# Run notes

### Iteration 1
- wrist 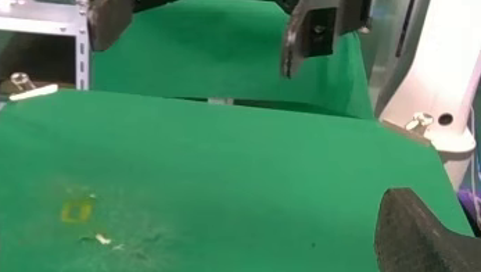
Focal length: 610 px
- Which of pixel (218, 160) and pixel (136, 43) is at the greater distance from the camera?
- Pixel (136, 43)
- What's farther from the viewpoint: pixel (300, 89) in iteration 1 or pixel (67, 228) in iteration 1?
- Pixel (300, 89) in iteration 1

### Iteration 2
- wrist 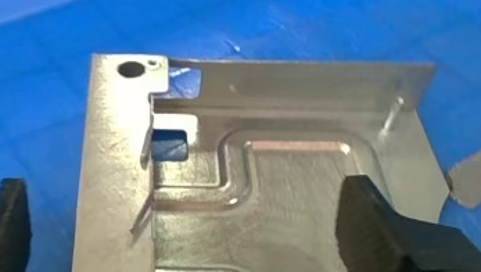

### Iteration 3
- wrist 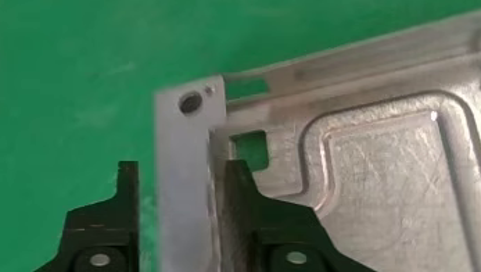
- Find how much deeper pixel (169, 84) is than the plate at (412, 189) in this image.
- 4.6 cm
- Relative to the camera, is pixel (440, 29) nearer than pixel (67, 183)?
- Yep
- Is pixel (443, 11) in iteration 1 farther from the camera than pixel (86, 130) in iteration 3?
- Yep
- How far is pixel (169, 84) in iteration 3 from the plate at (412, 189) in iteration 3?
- 9.8 cm
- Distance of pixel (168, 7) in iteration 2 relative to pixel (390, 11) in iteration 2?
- 16.3 cm
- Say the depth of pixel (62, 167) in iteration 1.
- 70.6 cm
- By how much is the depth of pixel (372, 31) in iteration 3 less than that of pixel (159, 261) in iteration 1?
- 37.4 cm
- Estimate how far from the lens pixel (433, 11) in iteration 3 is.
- 21.2 cm
